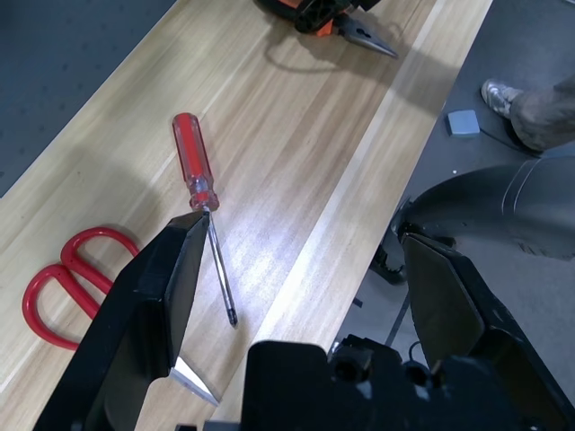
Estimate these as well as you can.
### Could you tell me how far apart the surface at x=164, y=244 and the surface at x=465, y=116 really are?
50.3 inches

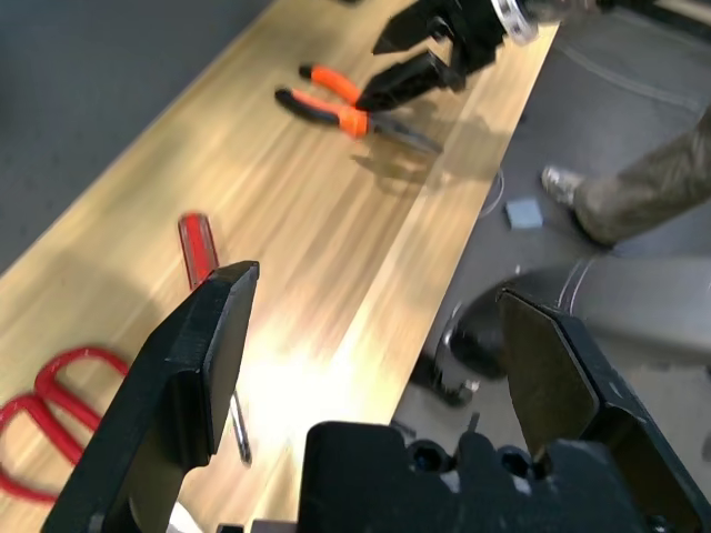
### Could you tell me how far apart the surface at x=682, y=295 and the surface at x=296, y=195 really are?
11.8 inches

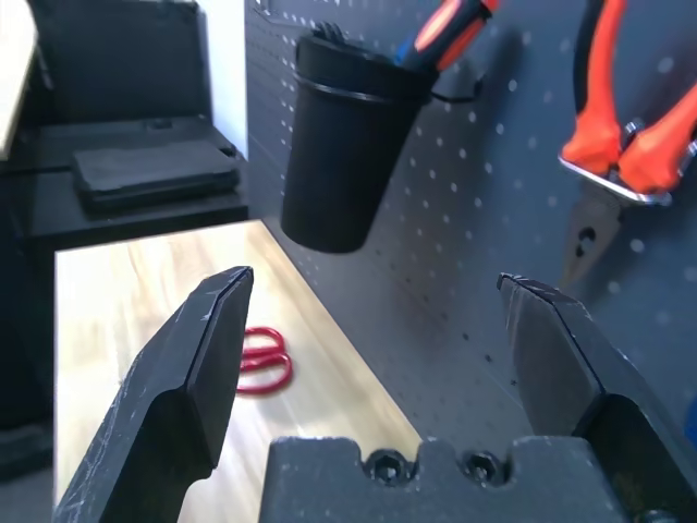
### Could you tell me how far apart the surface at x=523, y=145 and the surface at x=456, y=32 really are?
2.8 inches

